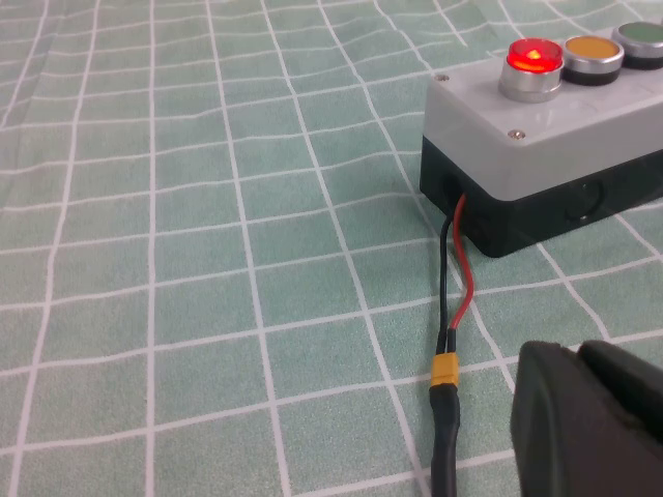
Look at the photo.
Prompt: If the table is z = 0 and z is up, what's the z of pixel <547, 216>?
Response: It's 16 mm up.

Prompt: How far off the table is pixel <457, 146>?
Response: It's 45 mm up.

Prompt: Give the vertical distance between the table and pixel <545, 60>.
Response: It's 82 mm up.

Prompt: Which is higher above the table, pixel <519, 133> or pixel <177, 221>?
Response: It's pixel <519, 133>.

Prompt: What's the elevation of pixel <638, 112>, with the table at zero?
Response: Its height is 60 mm.

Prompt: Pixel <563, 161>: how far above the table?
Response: Its height is 47 mm.

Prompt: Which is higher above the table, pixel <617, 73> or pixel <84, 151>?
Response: Pixel <617, 73> is higher.

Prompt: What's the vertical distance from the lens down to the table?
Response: It's 214 mm up.

